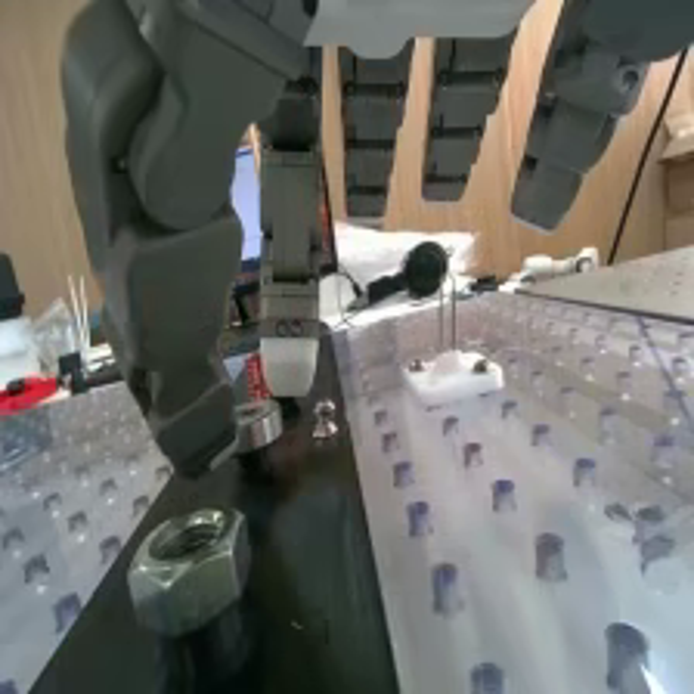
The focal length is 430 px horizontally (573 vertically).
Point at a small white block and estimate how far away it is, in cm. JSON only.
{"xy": [453, 376], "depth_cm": 19.1}
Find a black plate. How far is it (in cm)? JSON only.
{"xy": [305, 596], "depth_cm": 8.6}
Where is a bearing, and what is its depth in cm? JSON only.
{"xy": [261, 426], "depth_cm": 13.7}
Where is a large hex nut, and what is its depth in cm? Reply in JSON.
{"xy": [190, 574], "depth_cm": 6.8}
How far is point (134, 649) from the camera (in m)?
0.082
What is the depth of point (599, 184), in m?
2.705
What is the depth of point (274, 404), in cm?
14.7
